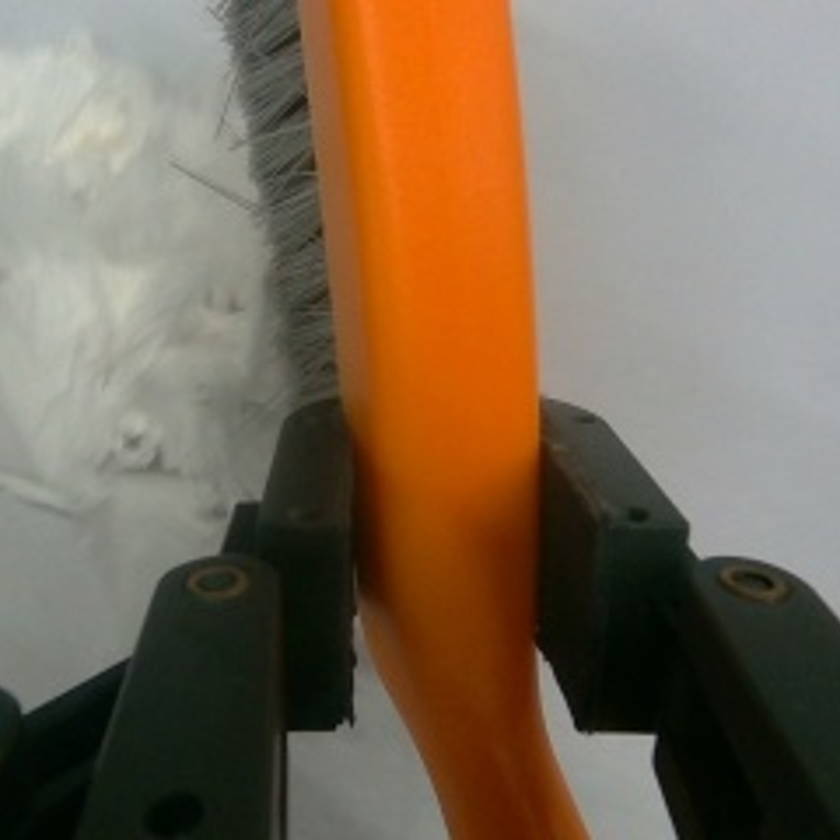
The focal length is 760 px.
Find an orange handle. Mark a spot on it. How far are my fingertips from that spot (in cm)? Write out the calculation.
Where the fingertips would meet: at (430, 463), depth: about 11.2 cm
Orange handle: at (411, 61), depth: about 8.0 cm
Ahead = object depth - fingertip depth = 8.0 - 11.2 = -3.2 cm
Right of the fingertips: about -0.4 cm
Down from the fingertips: about -4.4 cm
Total distance = sqrt(ahead^2 + right^2 + down^2) = sqrt((-3.2)^2 + (-0.4)^2 + (-4.4)^2) = 5.5 cm
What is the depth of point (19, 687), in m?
0.166
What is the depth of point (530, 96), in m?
0.189
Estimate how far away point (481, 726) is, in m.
0.092
